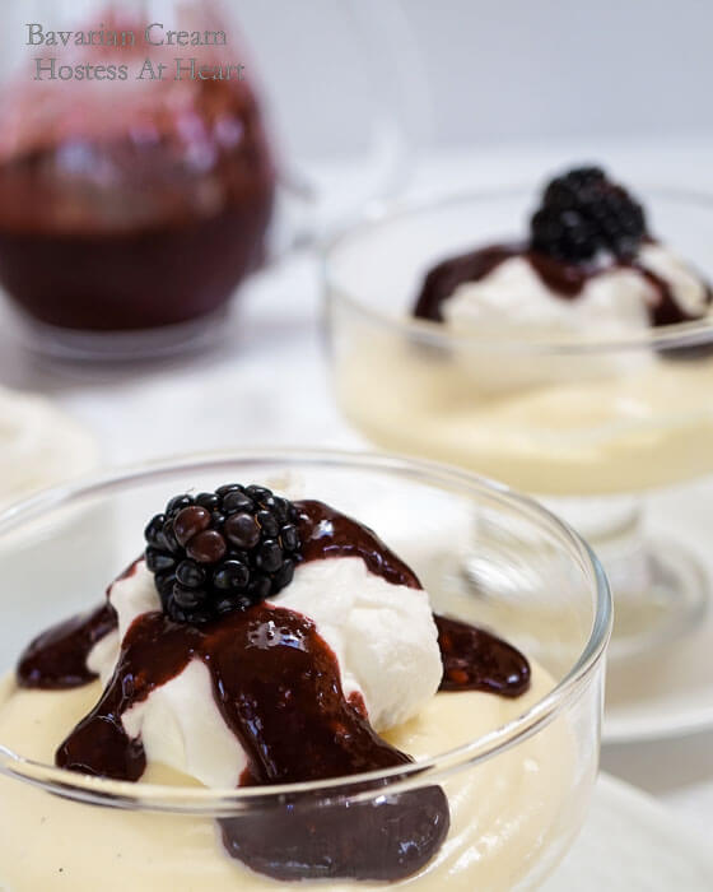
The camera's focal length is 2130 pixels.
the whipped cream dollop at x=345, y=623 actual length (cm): 4.9
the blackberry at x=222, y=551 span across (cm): 2.3
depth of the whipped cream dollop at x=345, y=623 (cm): 31.7
